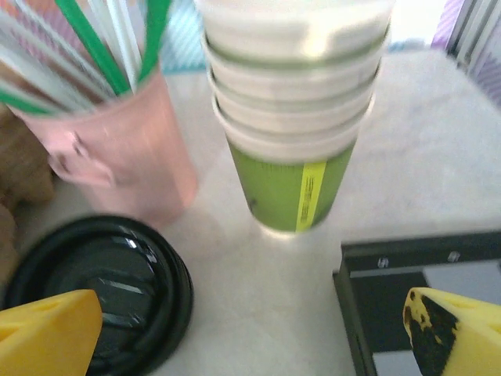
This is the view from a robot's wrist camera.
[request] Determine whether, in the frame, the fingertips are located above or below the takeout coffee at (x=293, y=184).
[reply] Below.
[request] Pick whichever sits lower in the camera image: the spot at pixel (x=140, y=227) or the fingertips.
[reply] The fingertips.
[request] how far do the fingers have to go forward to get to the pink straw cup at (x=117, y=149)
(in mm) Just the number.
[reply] 108
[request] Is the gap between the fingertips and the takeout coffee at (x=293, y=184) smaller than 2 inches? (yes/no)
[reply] No.
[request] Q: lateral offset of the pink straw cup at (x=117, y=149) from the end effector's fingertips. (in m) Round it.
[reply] left: 0.08
